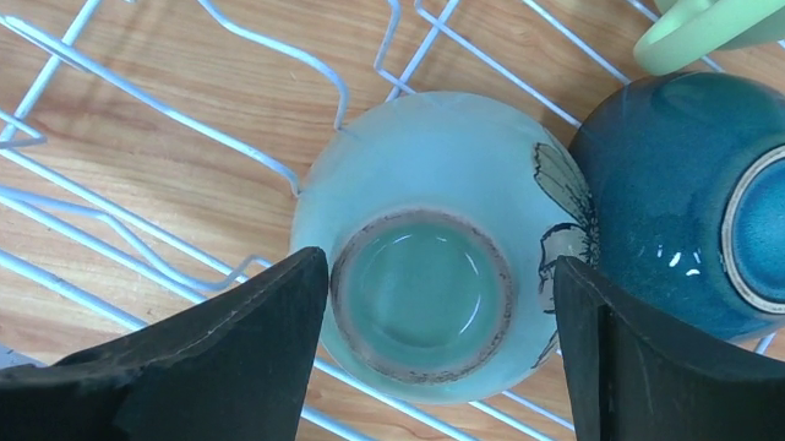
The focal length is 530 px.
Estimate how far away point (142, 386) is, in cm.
6.5
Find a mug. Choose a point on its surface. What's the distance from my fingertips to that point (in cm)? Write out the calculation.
Where the fingertips would meet: at (437, 261), depth ≈ 14.9 cm
Mug: at (443, 207), depth ≈ 14.9 cm
Forward = object depth − fingertip depth = 14.9 − 14.9 = 0.0 cm
Right of the fingertips ≈ 0.2 cm
Down from the fingertips ≈ -1.5 cm
Distance = √(forward² + right² + down²) = √(0.0² + 0.2² + (-1.5)²) = 1.5 cm
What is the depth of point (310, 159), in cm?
23.6
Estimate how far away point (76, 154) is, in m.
0.217
